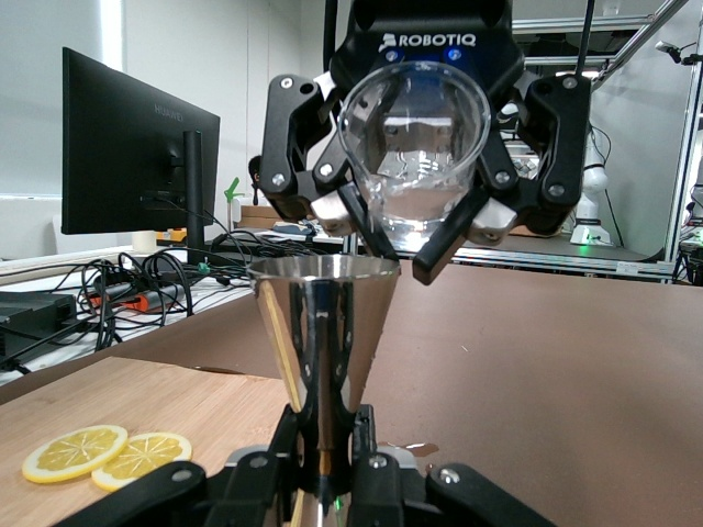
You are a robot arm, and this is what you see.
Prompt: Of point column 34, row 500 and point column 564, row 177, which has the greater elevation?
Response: point column 564, row 177

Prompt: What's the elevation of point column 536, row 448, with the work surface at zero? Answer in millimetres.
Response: 0 millimetres

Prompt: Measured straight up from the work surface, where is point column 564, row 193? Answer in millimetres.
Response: 200 millimetres

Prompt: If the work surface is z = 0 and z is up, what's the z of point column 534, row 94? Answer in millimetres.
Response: 244 millimetres

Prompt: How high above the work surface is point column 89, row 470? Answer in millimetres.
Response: 20 millimetres

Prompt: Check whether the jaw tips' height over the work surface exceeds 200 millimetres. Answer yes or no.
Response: no

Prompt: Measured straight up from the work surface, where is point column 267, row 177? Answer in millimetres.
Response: 201 millimetres

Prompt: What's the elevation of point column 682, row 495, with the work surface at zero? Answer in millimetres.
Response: 0 millimetres

